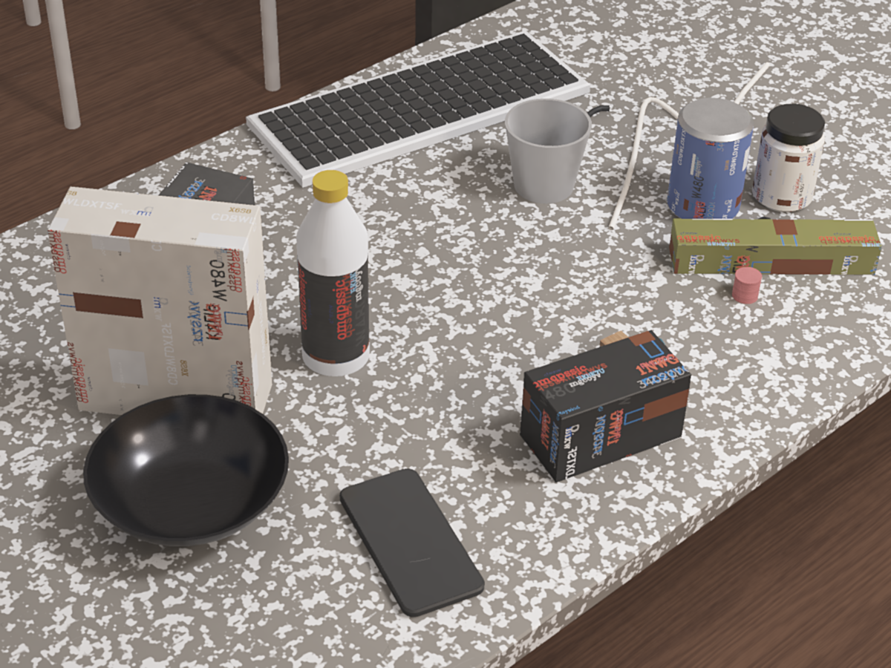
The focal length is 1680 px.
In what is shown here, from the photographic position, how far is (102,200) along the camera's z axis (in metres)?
1.371

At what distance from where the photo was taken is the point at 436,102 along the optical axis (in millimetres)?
1819

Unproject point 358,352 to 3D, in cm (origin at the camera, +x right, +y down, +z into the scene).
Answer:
(-7.8, 1.7, 150.8)

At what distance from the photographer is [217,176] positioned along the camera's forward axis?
64.30 inches

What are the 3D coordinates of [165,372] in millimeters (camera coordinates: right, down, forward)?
(-238, 33, 1428)

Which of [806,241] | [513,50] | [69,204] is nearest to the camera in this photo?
[69,204]

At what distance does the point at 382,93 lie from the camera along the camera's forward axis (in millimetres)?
1830

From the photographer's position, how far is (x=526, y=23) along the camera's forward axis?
6.487ft

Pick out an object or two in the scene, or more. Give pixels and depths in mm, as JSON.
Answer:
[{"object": "keyboard", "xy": [413, 107], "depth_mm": 1811}, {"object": "can", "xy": [710, 159], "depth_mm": 1633}]

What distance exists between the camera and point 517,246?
1.661m

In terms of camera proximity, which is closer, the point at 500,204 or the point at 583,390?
the point at 583,390

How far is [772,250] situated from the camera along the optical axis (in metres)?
1.614

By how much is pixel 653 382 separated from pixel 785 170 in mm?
373

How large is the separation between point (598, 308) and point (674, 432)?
0.605 feet

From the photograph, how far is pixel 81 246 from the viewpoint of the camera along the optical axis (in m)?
1.348

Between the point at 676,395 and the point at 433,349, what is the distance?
0.243 metres

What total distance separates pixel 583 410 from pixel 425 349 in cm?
21.8

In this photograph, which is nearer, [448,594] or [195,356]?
[448,594]
